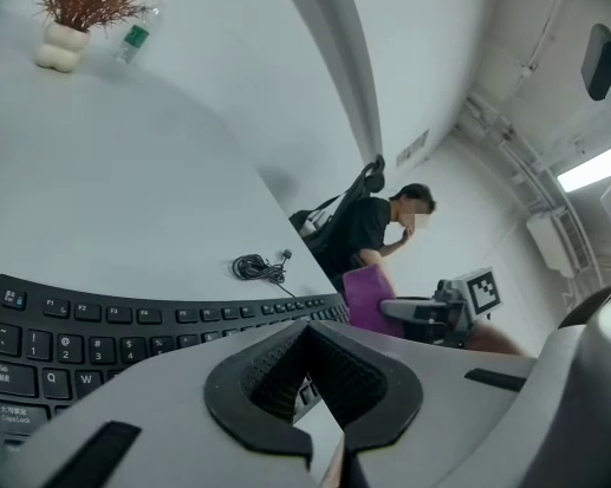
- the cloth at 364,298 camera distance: 29.4 centimetres
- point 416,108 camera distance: 113.2 centimetres
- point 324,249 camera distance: 98.4 centimetres
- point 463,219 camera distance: 208.2 centimetres
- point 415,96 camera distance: 99.8 centimetres
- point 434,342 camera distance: 22.3 centimetres
